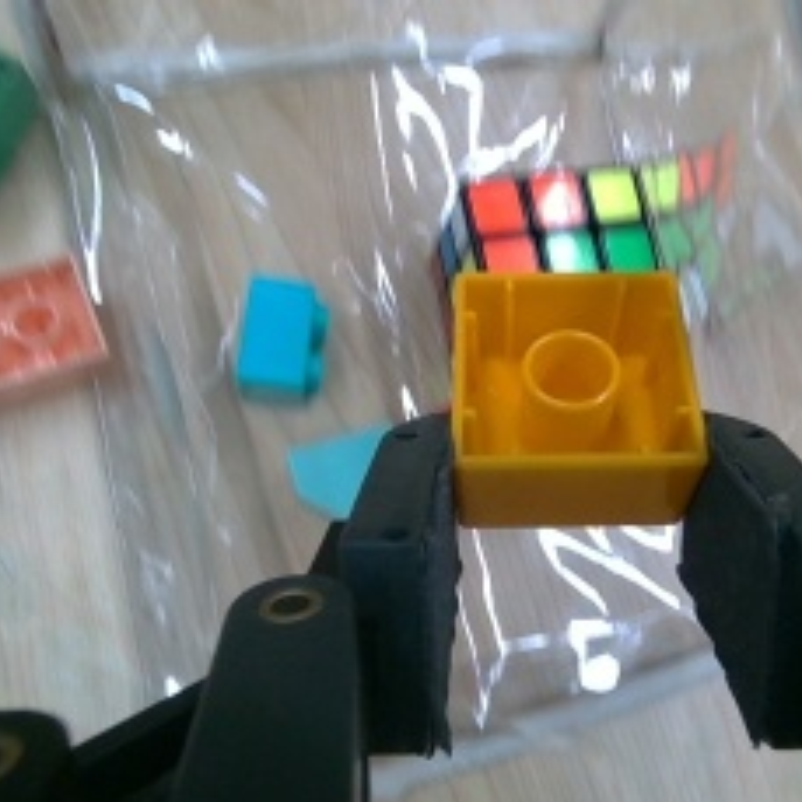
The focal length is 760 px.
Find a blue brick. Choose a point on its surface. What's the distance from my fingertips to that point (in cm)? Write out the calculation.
Where the fingertips would meet: pixel (570, 479), depth ≈ 11.2 cm
Blue brick: pixel (285, 320), depth ≈ 21.8 cm
Forward = object depth - fingertip depth = 21.8 - 11.2 = 10.6 cm
Right of the fingertips ≈ -7.3 cm
Down from the fingertips ≈ -3.8 cm
Straight-line distance = sqrt(forward^2 + right^2 + down^2) = sqrt(10.6^2 + (-7.3)^2 + (-3.8)^2) = 13.4 cm
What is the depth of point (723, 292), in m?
0.30
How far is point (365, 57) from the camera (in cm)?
27.1
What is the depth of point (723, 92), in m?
0.31
